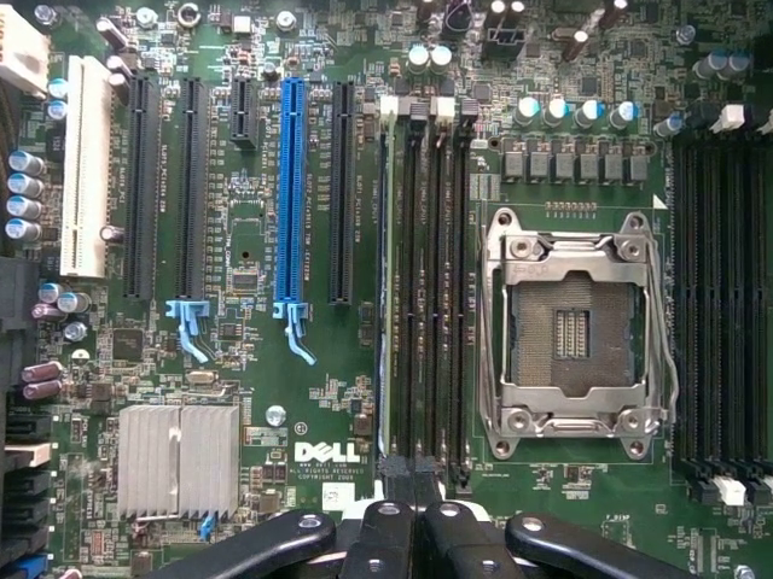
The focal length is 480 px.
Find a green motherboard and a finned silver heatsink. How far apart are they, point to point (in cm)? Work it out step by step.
Green motherboard: pixel (317, 452), depth ≈ 19.7 cm
Finned silver heatsink: pixel (179, 461), depth ≈ 18.8 cm
Difference in the image plane ≈ 5.3 cm
Depth difference = 19.7 - 18.8 = 0.9 cm
Total distance = √(difference in the image plane² + depth difference²) = √(5.3² + 0.9²) = 5.4 cm
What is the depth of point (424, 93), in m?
0.203
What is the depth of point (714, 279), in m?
0.201
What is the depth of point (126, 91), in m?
0.194
